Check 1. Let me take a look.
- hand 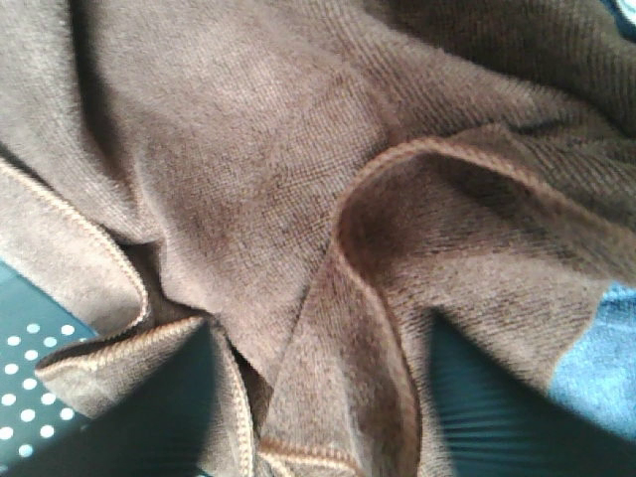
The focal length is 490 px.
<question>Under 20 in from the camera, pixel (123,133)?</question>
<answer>Yes</answer>
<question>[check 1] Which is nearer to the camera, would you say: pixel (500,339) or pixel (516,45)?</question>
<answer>Pixel (516,45) is nearer the lens.</answer>
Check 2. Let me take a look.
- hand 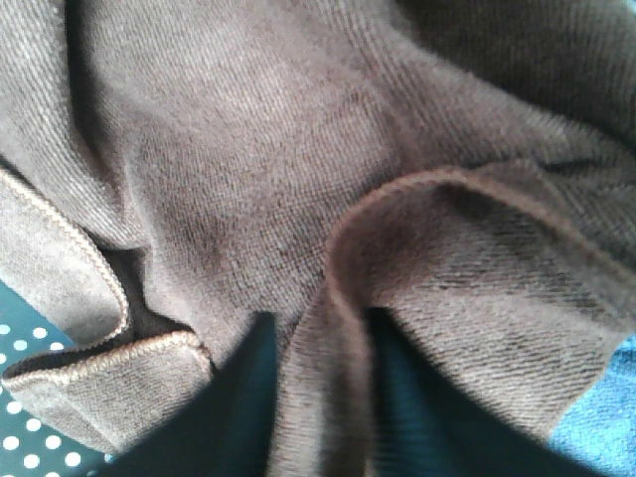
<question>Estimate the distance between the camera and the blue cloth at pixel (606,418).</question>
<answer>It's roughly 5.6 in from the lens.</answer>
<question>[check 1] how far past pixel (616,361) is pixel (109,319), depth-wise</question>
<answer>2.2 in more distance.</answer>
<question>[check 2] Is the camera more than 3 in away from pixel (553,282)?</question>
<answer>Yes</answer>
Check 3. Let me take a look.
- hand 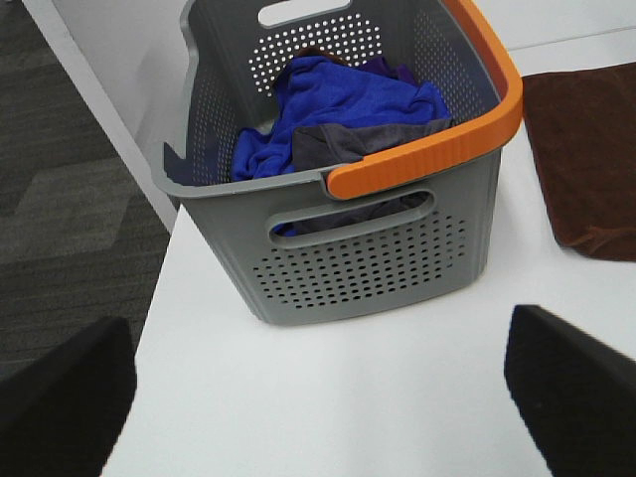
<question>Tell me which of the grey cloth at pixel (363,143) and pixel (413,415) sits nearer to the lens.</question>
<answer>Looks like pixel (413,415).</answer>
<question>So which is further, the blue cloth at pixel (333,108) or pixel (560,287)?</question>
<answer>I'd go with the blue cloth at pixel (333,108).</answer>
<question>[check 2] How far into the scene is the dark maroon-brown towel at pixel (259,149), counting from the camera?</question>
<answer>I'd say 5.5 in.</answer>
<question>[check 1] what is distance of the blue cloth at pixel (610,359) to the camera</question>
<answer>Around 5.8 in.</answer>
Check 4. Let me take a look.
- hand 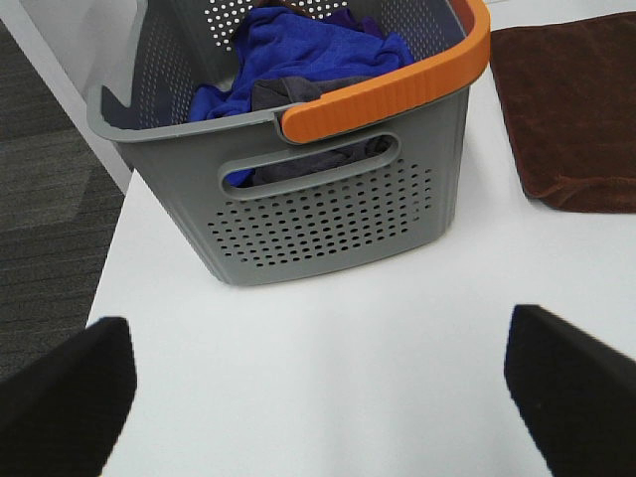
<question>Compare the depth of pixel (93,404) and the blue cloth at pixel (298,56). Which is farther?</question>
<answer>The blue cloth at pixel (298,56) is the farther one.</answer>
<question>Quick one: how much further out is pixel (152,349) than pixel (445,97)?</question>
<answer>Approximately 4.8 in.</answer>
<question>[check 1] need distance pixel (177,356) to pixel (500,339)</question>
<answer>Around 3.6 in.</answer>
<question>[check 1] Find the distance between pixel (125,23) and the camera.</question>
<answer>It's roughly 6.0 in from the lens.</answer>
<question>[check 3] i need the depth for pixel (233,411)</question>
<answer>The camera is 16.5 in from pixel (233,411).</answer>
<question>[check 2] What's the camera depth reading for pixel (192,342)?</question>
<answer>Its depth is about 6.7 in.</answer>
